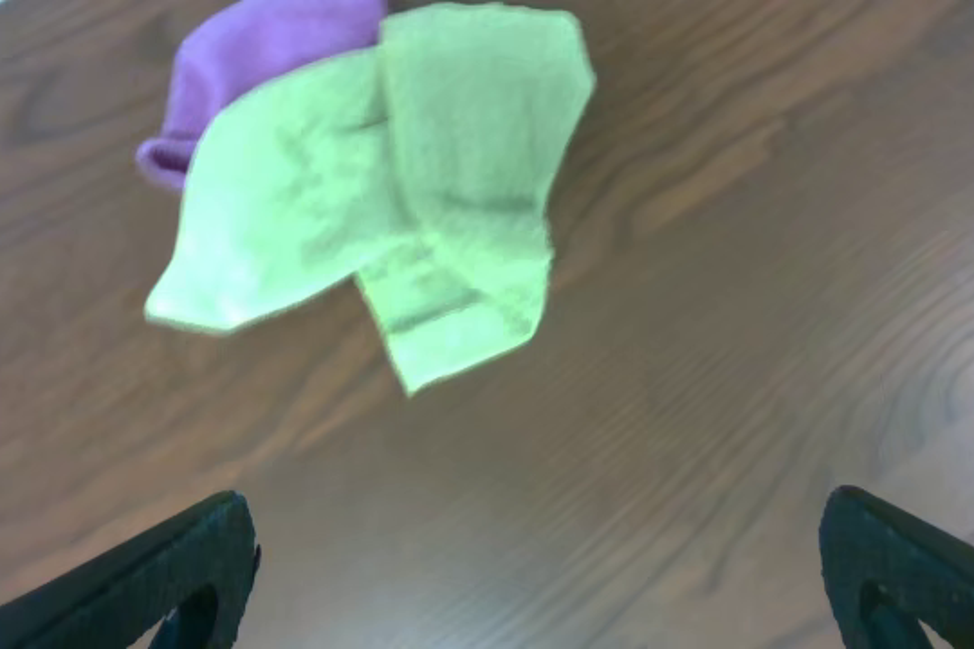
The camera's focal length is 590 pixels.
Q: How far is the fingertip position from the green cloth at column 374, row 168, in mm? Tell me briefly.
A: Around 255 mm to the green cloth.
